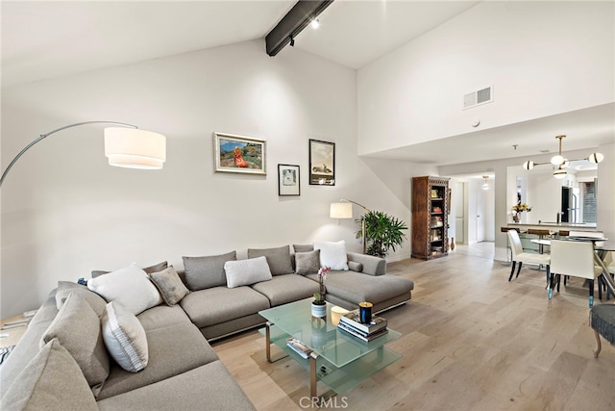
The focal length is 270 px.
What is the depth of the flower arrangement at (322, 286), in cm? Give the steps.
Endpoints: (324, 266), (319, 304)
True span ≈ 38.8 cm
Apparent span = √((324 − 319)² + (304 − 266)²) = 38 px
Depth = focal length × true span / apparent span = 270 × 38.8 / 38 = 275.7 cm
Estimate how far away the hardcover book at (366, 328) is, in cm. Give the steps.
Endpoints: (340, 318), (385, 328)
True span ≈ 37.4 cm
Apparent span = √((385 − 340)² + (328 − 318)²) = 46 px
Depth = focal length × true span / apparent span = 270 × 37.4 / 46 = 219.5 cm
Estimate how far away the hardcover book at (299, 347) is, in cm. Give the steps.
Endpoints: (287, 339), (309, 357)
True span ≈ 23.3 cm
Apparent span = √((309 − 287)² + (357 − 339)²) = 28 px
Depth = focal length × true span / apparent span = 270 × 23.3 / 28 = 224.7 cm
